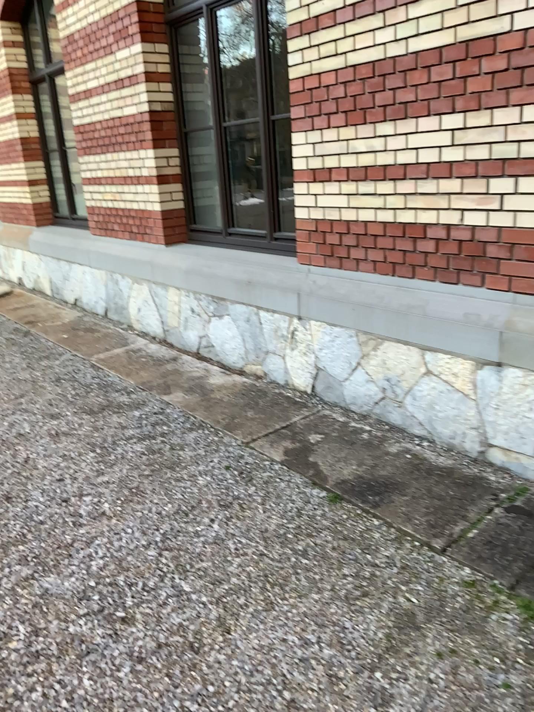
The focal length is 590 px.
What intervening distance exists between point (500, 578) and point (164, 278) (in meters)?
3.42

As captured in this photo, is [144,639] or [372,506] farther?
[372,506]

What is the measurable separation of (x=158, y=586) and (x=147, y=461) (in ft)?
3.34

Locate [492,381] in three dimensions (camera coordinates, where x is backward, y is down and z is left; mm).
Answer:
(-2727, 152, -1050)

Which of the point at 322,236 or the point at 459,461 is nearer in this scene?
the point at 459,461

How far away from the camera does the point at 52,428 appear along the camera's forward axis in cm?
367

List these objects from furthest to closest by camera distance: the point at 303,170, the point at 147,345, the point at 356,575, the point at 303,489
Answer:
the point at 147,345 → the point at 303,170 → the point at 303,489 → the point at 356,575

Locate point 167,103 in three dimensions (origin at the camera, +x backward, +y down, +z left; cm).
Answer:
(-472, -197, 79)

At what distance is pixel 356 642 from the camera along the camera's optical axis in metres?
1.90

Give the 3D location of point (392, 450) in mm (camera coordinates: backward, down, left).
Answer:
(-3027, 527, -650)

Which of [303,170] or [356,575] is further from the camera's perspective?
[303,170]

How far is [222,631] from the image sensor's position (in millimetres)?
1983

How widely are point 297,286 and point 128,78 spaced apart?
8.07ft

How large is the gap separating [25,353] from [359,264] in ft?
9.76

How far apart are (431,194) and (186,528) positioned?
193 centimetres

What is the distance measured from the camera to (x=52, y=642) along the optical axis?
2.02 meters

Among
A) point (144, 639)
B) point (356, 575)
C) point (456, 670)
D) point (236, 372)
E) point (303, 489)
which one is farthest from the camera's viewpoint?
point (236, 372)

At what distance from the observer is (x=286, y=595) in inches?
83.7

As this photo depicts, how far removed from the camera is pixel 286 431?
11.0 feet

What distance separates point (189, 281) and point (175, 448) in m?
1.63

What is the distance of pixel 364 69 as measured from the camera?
9.69 feet

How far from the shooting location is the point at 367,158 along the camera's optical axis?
10.1 ft

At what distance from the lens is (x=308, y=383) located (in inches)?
150
